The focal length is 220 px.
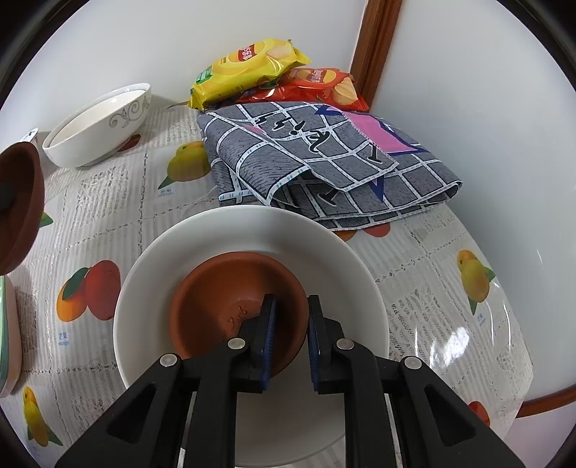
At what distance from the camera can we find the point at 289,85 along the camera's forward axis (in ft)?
0.882

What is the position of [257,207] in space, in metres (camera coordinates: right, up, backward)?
(-0.018, 0.020, -0.114)

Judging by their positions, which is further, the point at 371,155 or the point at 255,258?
the point at 371,155

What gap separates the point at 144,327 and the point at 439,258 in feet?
0.807

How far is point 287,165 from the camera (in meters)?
0.125

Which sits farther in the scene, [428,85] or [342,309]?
[428,85]

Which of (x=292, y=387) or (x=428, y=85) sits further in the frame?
(x=428, y=85)

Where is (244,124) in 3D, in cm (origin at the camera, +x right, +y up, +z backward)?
(-4.8, 12.2, -19.7)

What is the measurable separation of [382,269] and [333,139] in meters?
0.149

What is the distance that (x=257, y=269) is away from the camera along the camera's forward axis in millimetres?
117

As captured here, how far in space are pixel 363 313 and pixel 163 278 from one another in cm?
9.8

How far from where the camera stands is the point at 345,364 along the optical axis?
2.76 inches

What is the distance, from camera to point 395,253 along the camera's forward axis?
184mm

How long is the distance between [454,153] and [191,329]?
45.5cm

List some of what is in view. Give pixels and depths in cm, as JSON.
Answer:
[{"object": "white plate", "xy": [252, 230], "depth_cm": 11.8}, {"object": "folded grey checked cloth", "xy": [324, 158], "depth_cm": 19.8}]

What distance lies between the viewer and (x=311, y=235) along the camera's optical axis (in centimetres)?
11.5

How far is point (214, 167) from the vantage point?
0.179 metres

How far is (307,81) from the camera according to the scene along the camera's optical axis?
0.267 metres
